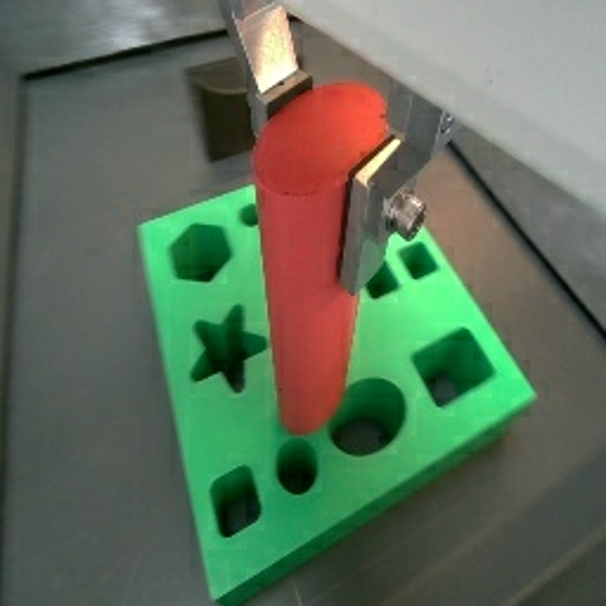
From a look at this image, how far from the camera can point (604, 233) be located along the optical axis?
34.4 centimetres

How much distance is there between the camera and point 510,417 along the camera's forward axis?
0.254 metres

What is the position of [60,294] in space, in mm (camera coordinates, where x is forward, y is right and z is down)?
(345, -221, -8)

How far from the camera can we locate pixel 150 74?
52.5 cm

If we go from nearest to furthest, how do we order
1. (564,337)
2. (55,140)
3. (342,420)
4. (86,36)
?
(342,420) → (564,337) → (55,140) → (86,36)

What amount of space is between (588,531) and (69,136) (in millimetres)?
595

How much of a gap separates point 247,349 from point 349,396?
0.267ft

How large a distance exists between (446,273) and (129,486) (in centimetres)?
27.3

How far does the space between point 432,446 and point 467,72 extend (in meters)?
0.201

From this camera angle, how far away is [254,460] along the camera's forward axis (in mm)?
229

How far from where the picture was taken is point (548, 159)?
0.218ft

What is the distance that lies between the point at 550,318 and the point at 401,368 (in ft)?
0.605

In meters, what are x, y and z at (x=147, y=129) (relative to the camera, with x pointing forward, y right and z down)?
(0.466, -0.187, -0.167)

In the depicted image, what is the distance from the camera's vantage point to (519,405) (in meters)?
0.250

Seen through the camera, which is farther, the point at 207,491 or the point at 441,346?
the point at 441,346

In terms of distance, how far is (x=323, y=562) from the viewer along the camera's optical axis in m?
0.247

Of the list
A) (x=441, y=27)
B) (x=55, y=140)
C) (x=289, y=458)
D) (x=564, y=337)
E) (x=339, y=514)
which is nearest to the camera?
(x=441, y=27)

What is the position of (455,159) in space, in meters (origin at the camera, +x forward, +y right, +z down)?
(0.448, 0.194, -0.133)

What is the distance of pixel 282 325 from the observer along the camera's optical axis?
166 mm

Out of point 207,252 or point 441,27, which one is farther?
point 207,252

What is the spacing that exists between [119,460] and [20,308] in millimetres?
159

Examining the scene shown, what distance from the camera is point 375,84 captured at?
52.2 centimetres

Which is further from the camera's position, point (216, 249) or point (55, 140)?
point (55, 140)
